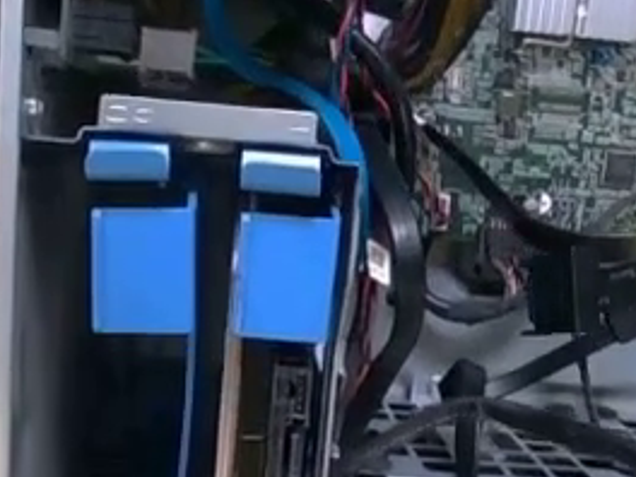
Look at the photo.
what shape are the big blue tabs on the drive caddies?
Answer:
roughly rectangular, flat
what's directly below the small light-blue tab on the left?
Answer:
a larger blue rectangular tab
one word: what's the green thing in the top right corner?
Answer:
motherboard
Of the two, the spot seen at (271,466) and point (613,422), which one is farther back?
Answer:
Point (613,422).
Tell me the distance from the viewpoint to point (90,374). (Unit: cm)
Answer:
Approx. 30.1 centimeters.
